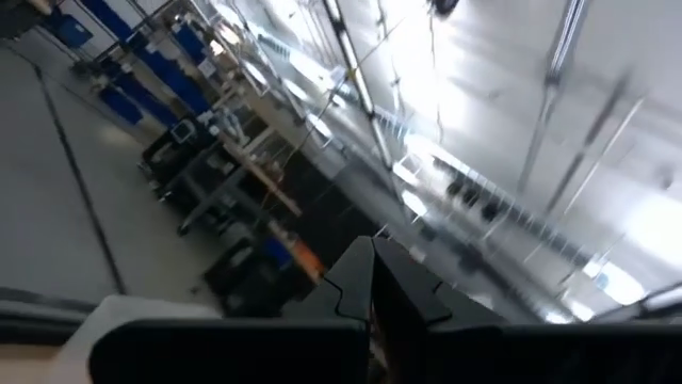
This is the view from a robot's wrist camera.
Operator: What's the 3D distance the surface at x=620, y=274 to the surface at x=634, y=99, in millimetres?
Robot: About 2065 millimetres.
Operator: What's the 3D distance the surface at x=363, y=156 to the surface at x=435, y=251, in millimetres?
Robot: About 1679 millimetres.
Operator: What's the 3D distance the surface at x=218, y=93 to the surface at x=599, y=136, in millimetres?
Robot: About 4378 millimetres.
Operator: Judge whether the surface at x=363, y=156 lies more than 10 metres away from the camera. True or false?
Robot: False
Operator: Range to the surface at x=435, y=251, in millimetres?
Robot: Roughly 4700 millimetres.
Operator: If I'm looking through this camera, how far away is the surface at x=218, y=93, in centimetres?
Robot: It's 478.0 centimetres away.
